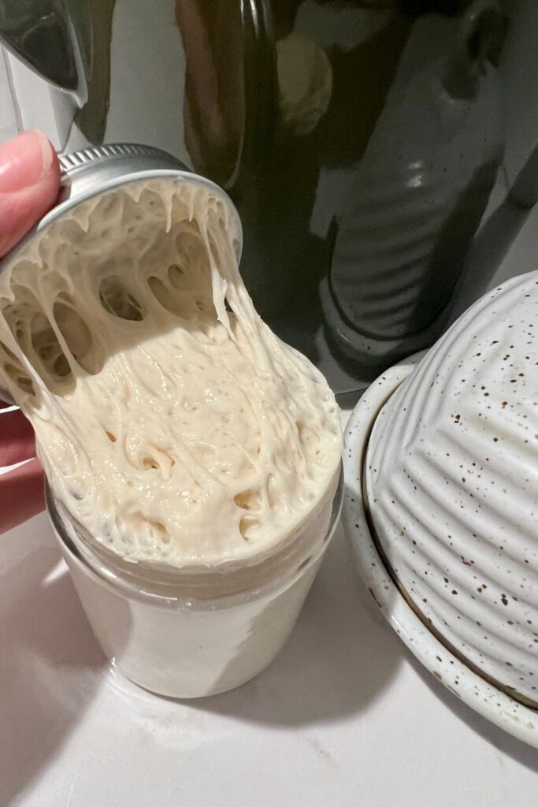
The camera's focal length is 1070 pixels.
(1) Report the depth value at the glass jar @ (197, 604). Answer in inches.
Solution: approximately 13.9 inches
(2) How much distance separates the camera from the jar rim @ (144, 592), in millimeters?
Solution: approximately 353 millimeters
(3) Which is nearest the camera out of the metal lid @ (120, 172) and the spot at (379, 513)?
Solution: the metal lid @ (120, 172)
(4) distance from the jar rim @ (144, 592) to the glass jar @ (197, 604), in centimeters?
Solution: approximately 1.8 centimeters
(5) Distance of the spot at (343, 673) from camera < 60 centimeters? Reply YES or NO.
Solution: YES
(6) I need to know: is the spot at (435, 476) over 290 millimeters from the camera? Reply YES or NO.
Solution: YES
